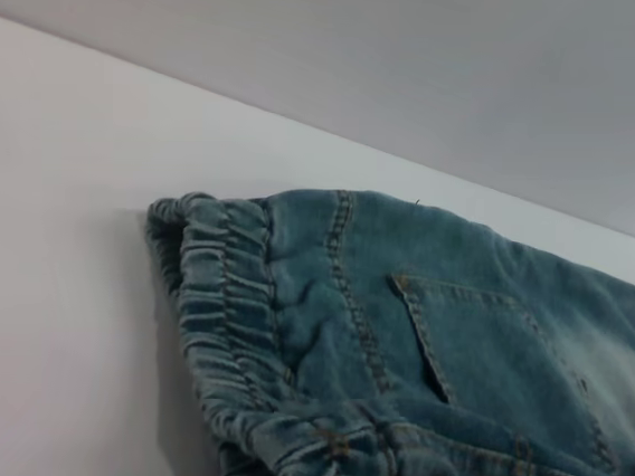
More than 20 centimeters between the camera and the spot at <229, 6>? Yes.
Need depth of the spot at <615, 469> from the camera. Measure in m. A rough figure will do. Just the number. 0.36
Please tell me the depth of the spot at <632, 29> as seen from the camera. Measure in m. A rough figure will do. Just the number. 0.44
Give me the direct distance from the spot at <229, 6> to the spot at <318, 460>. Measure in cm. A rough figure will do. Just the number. 25
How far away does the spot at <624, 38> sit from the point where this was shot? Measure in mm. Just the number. 443
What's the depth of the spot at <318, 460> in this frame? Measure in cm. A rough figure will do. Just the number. 21
